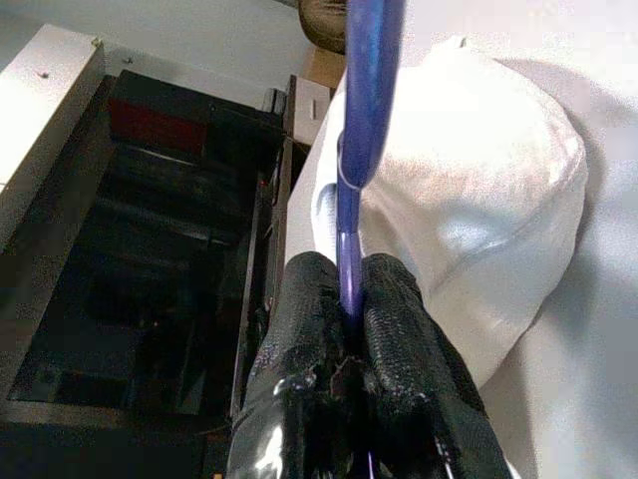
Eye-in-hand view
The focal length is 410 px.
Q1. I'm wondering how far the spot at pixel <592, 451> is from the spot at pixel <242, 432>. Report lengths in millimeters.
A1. roughly 180 millimeters

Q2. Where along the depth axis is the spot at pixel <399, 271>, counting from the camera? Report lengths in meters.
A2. roughly 0.079 meters

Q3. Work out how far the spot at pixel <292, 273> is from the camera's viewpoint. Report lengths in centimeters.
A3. roughly 8.2 centimeters

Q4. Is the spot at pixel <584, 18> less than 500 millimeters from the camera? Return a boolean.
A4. true

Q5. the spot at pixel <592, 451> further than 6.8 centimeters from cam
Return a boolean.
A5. true

